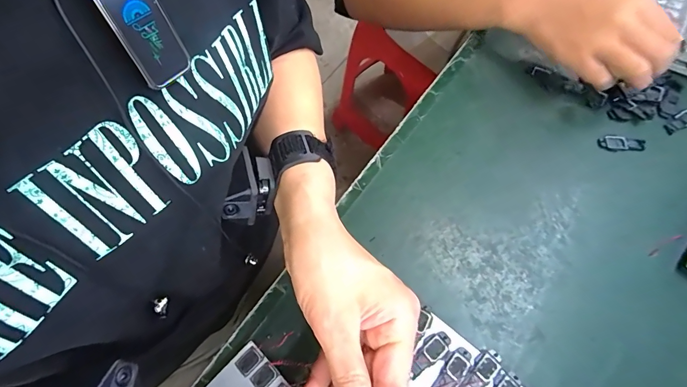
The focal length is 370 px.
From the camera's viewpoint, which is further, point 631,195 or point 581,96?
point 581,96

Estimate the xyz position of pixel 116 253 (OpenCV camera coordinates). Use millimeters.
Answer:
(-129, 34, 204)

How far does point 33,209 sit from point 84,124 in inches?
1.77

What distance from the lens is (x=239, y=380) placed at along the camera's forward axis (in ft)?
0.875

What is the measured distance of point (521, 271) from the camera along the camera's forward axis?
32.0 cm

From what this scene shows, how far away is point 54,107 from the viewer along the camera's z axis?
0.152 metres

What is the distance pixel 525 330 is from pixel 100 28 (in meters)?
0.337

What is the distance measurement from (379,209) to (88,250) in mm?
227

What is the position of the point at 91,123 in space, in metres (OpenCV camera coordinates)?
(-0.122, -0.034, 0.171)

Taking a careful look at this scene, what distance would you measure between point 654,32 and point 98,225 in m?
0.437

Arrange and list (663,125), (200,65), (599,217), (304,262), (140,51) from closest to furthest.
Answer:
(140,51)
(200,65)
(304,262)
(599,217)
(663,125)

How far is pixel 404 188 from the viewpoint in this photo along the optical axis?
0.354 meters

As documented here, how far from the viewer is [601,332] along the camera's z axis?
0.300 m

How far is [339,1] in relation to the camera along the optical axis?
1.933 feet

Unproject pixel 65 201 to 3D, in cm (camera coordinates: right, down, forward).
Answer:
(-13.7, 0.4, 17.5)

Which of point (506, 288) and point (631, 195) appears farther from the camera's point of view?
point (631, 195)

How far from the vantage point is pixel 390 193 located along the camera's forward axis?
351 mm

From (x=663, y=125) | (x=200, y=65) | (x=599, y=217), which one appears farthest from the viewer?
(x=663, y=125)

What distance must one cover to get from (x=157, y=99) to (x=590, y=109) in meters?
0.396

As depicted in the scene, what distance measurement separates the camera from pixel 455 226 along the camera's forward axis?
0.334 meters

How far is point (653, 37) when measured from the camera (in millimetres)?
326

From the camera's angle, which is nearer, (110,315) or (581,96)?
(110,315)
